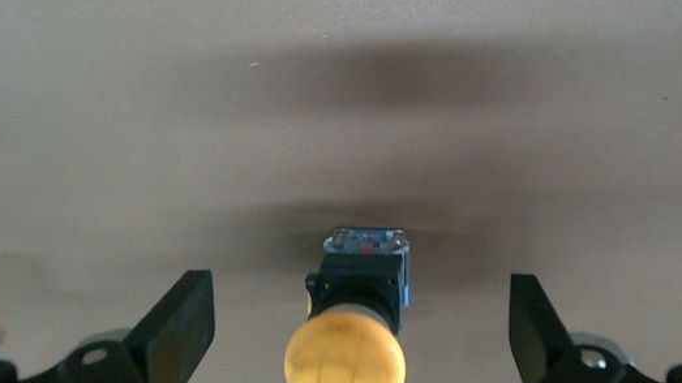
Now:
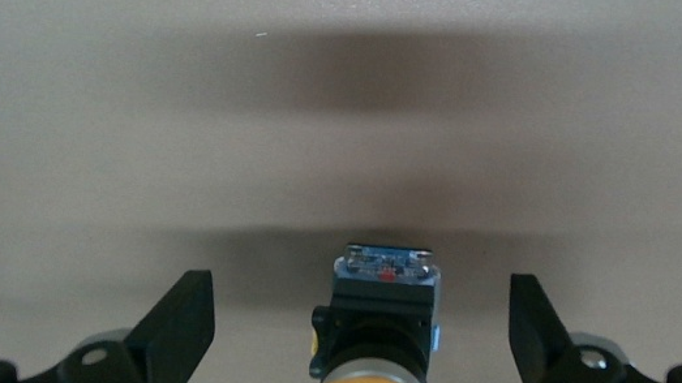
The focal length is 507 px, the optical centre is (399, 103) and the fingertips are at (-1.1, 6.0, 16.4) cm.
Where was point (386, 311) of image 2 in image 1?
[364, 274]
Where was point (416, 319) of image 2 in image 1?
[387, 279]
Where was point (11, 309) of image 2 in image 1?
[70, 300]
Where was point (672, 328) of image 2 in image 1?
[613, 280]
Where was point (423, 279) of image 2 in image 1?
[395, 250]
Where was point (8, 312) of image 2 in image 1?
[68, 302]
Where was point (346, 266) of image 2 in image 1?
[333, 244]
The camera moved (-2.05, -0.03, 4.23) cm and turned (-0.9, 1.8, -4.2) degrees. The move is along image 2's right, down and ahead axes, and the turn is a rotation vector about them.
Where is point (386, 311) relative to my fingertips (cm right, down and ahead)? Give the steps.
Same point in image 1: (364, 274)
Lens distortion: small
Corrected for the turn = (364, 274) rotated by (0.9, -1.8, 4.2) degrees = (336, 262)
Disparity in x = 336 − 386 = -50 px
Pixels from centre = 336 − 399 = -63 px
Depth = (focal length × move right − pixels from centre × move ahead) / disparity = (507 × (-2.05) − (-63) × 4.23) / (-50) = (-1039.35 − (-266.49)) / (-50) = -772.86 / (-50) = 15.5 cm
Right of the camera = (x − centre x) × depth / focal length = (386 − 399) × 15.5 / 507 = -0.4 cm
Down from the camera = (y − centre y) × depth / focal length = (311 − 103) × 15.5 / 507 = 6.4 cm
Offset = (right, down, depth) − fingertips = (-0.4, 6.4, 15.5) − (-1.1, 6.0, 16.4) = (0.7, 0.4, -0.9) cm
Would closing now pinch that exact spot? yes
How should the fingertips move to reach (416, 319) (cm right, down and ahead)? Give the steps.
Same point in image 1: (387, 279)
Lens distortion: small
Corrected for the turn = (387, 279) rotated by (0.9, -1.8, 4.2) degrees = (359, 268)
Disparity in x = 359 − 416 = -57 px
Pixels from centre = 359 − 399 = -40 px
Depth = (focal length × move right − pixels from centre × move ahead) / disparity = (507 × (-2.05) − (-40) × 4.23) / (-57) = (-1039.35 − (-169.2)) / (-57) = -870.15 / (-57) = 15.3 cm
Right of the camera = (x − centre x) × depth / focal length = (416 − 399) × 15.3 / 507 = 0.5 cm
Down from the camera = (y − centre y) × depth / focal length = (319 − 103) × 15.3 / 507 = 6.5 cm
Offset = (right, down, depth) − fingertips = (0.5, 6.5, 15.3) − (-1.1, 6.0, 16.4) = (1.6, 0.5, -1.1) cm
Would closing now pinch that exact spot? yes
